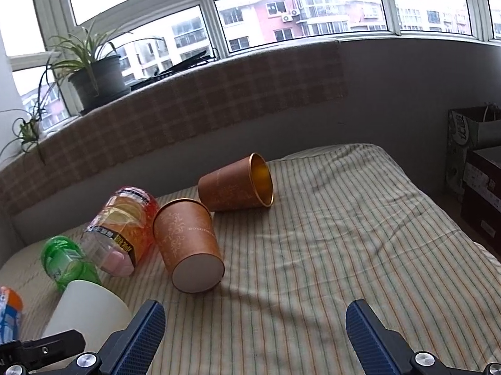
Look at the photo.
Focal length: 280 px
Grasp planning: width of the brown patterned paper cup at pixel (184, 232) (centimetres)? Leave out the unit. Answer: 5.5
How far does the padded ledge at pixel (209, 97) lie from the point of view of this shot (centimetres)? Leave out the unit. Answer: 49.0
